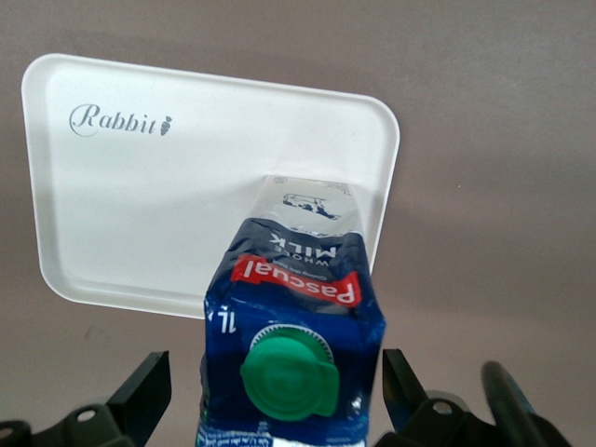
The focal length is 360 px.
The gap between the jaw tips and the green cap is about 1.5 inches.
